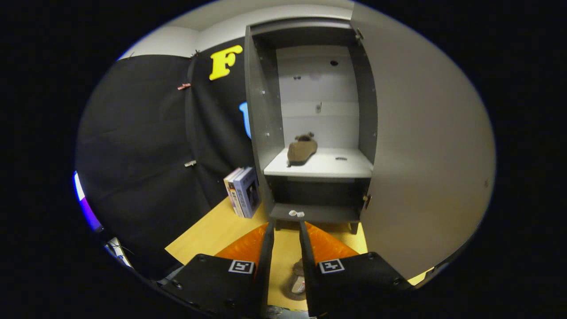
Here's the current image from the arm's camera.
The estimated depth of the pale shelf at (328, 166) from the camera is 18 inches.
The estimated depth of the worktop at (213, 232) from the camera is 21 inches.
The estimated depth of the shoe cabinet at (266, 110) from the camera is 18 inches.
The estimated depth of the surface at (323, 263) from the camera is 3 inches.
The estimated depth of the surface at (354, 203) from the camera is 21 inches.
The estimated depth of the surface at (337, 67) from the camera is 18 inches.
